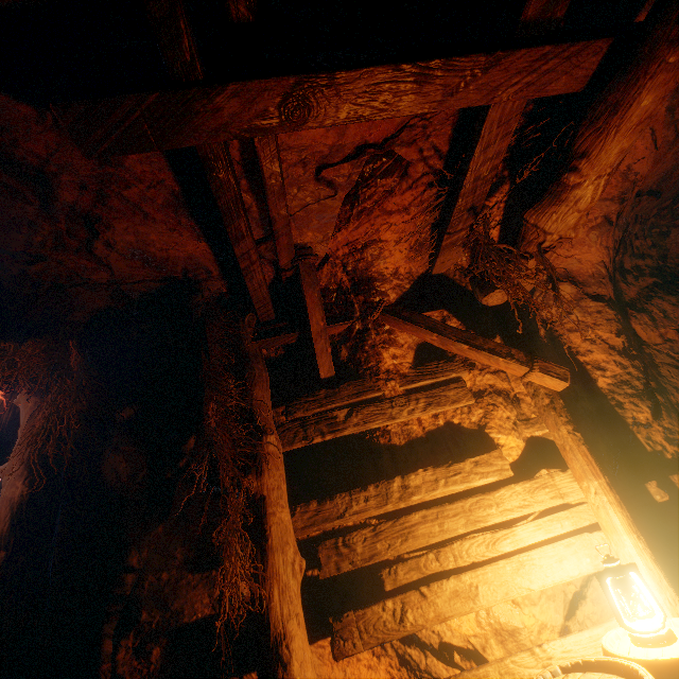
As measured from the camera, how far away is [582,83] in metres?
2.13

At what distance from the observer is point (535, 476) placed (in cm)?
326

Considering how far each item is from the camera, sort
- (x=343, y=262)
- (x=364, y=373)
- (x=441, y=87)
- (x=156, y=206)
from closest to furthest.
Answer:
(x=441, y=87), (x=156, y=206), (x=343, y=262), (x=364, y=373)

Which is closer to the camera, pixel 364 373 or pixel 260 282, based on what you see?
pixel 260 282

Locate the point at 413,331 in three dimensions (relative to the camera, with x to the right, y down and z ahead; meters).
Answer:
(0.73, -0.08, 3.35)

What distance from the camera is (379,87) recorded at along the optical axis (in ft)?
6.08

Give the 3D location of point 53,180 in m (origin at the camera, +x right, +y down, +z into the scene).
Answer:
(-1.85, -1.03, 2.20)

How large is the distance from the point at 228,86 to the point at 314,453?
2947 mm

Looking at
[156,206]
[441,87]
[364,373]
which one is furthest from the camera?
[364,373]

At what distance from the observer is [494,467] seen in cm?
302

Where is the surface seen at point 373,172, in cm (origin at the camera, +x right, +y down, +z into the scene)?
(27, -132, 268)

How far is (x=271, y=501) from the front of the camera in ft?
8.53

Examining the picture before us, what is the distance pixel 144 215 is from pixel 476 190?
2.64 m

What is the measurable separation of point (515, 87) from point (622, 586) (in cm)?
316

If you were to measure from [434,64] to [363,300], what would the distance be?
1.94 metres

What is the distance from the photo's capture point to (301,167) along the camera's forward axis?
8.43ft

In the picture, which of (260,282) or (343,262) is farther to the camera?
(343,262)

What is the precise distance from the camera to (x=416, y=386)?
343 cm

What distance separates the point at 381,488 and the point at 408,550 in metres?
0.49

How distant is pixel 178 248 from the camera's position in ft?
9.43

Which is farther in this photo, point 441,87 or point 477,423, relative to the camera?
point 477,423

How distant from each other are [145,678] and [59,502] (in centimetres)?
154

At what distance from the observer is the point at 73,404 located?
260cm
